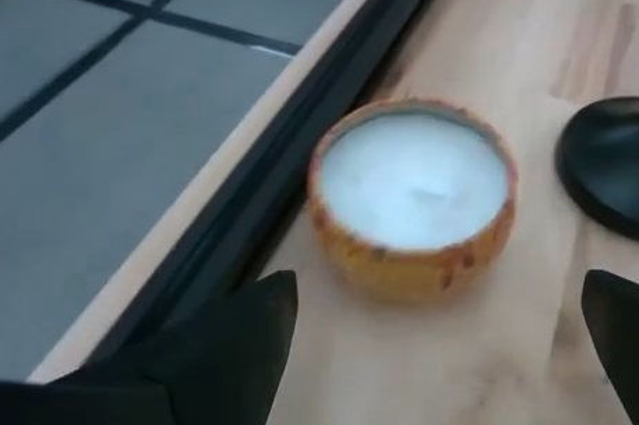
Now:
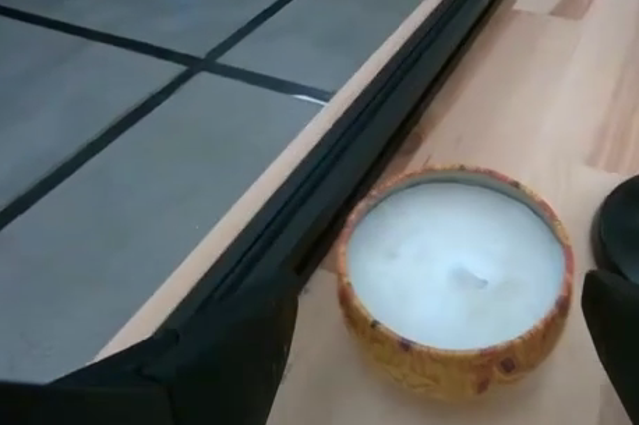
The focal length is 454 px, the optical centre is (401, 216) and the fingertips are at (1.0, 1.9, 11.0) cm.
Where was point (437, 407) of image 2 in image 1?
[409, 308]
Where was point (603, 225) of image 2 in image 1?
[566, 146]
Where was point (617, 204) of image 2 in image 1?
[576, 127]
